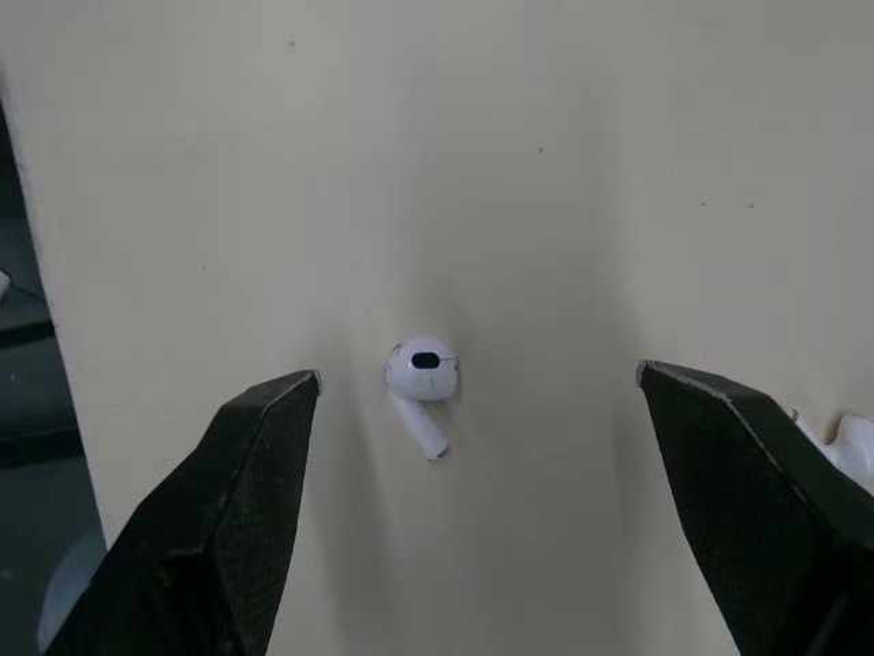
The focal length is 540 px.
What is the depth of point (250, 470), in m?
0.07
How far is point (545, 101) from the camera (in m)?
0.12
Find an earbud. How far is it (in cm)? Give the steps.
Position in the image: (421, 375)
Endpoints: (421, 338), (421, 448)
Apparent size = 448 − 338 = 110 px
Real size ≈ 2.7 cm
Distance from the camera = focal length × real size ÷ apparent size = 540 × 2.7 ÷ 110 = 13.3 cm
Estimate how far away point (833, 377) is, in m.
0.14
